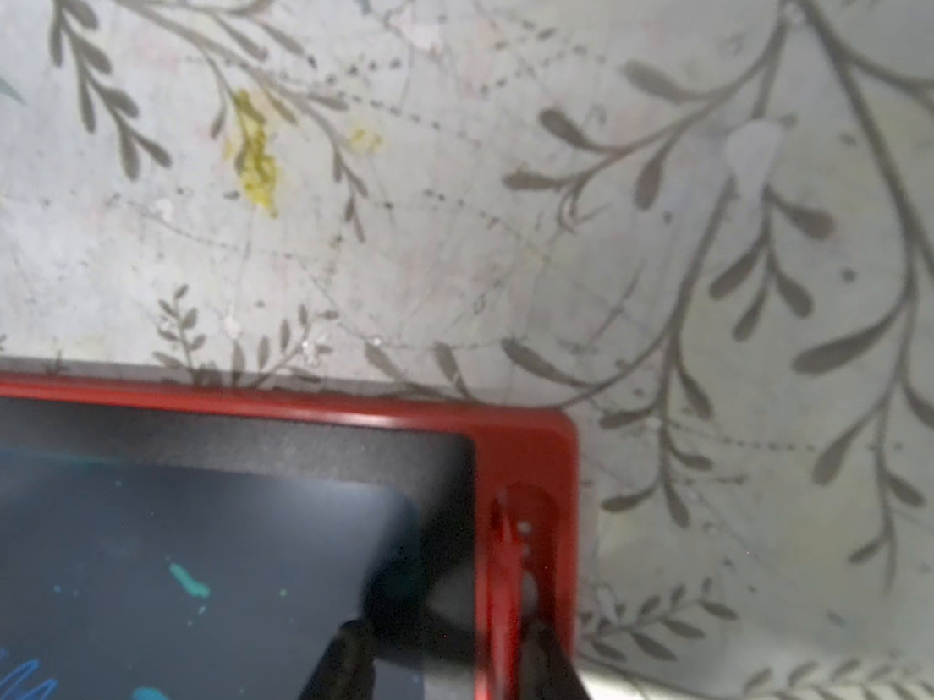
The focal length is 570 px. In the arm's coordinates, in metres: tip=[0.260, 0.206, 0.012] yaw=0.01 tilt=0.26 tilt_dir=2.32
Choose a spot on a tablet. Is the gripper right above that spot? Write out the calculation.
Tablet: pixel (8, 593)
Spot straight below the gripper: (452, 653)
Gap right in the picture: about -0.088 m
Gap up in the picture: about -0.003 m
Picture right, in the arm's axes = (cos(yaw), sin(yaw)) = (cos(0.01), sin(0.01)) = (1.000, 0.010)
Picture up, in the arm's axes = (-sin(yaw), cos(yaw)) = (-0.010, 1.000)
Move = gap right * picture right + gap up * picture up = -0.088 * (1.000, 0.010) + (-0.003) * (-0.010, 1.000) = (-0.088, -0.004) m
Target = tip + move = (0.260, 0.206) + (-0.088, -0.004) = (0.172, 0.202) m
Length of the move = sqrt((-0.088)^2 + (-0.004)^2) = 0.088 m
Lined up (within 0.02 m)? 0.088 >= 0.02, so no
